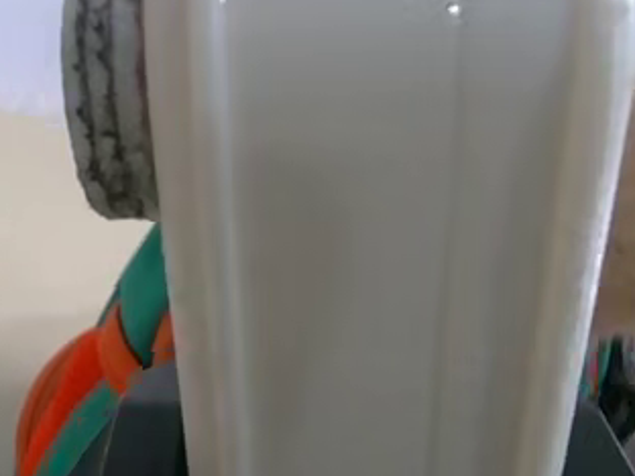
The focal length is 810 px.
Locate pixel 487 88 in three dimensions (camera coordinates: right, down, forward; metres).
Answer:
(0.012, -0.010, 0.058)

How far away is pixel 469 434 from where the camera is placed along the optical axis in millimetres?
58

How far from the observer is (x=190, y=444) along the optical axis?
59 mm

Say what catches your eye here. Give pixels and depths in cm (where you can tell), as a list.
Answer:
- white box [383,300]: 5.7 cm
- backpack [78,420]

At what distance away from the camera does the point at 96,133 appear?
0.064 meters

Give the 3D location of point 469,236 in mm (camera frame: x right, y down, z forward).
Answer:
(11, 0, 58)

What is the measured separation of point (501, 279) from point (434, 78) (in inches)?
0.59

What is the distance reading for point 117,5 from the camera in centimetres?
6.4

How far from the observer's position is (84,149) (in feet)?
0.211

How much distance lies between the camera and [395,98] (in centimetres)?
5.8

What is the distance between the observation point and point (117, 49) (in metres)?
0.064

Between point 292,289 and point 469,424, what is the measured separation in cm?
1.6

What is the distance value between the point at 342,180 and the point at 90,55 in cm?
2.3

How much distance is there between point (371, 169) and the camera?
5.8 centimetres
